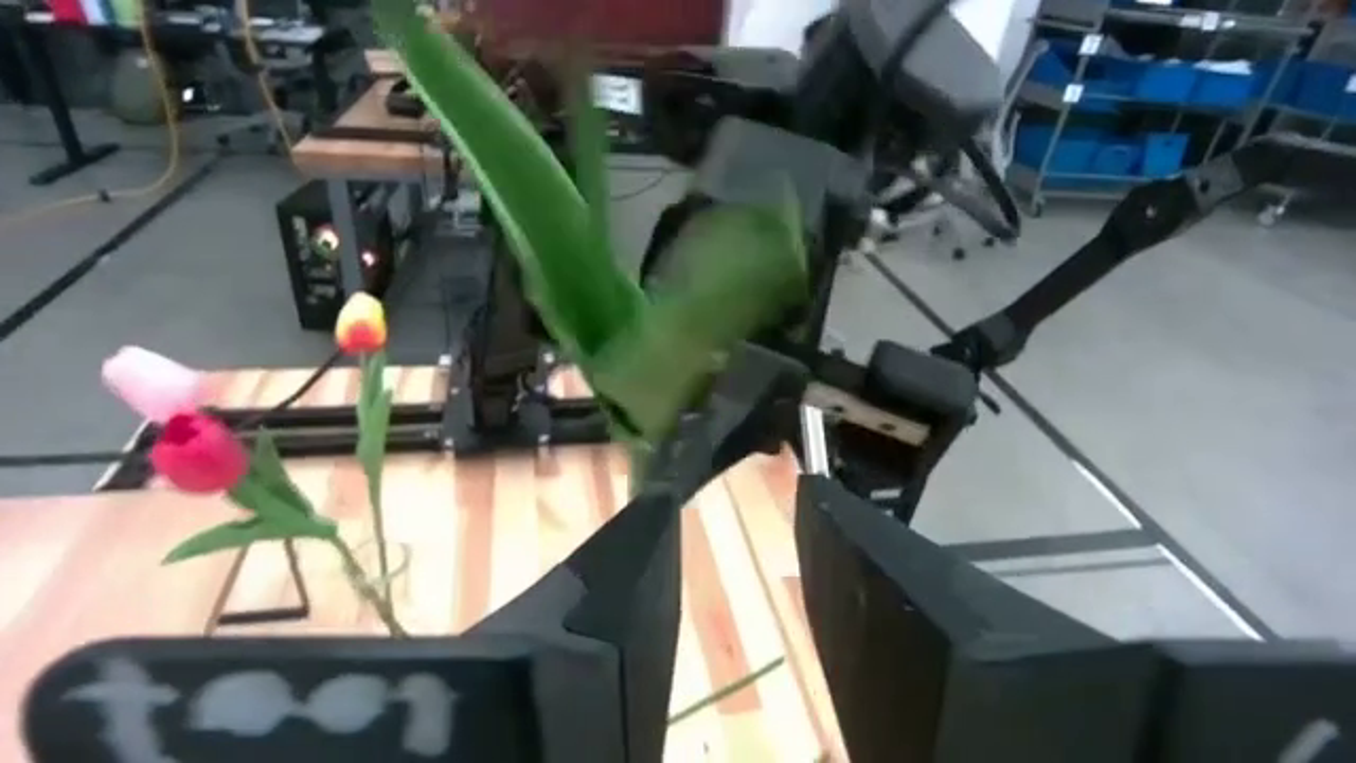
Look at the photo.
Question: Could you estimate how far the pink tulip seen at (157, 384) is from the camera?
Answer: Around 35.2 cm.

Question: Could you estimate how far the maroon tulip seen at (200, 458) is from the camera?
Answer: Around 33.1 cm.

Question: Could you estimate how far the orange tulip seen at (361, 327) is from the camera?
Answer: Around 47.3 cm.

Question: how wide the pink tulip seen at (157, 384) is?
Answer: Roughly 3.2 cm.

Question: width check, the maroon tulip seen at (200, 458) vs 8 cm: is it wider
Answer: No.

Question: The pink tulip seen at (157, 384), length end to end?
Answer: I'd guess 5.0 cm.

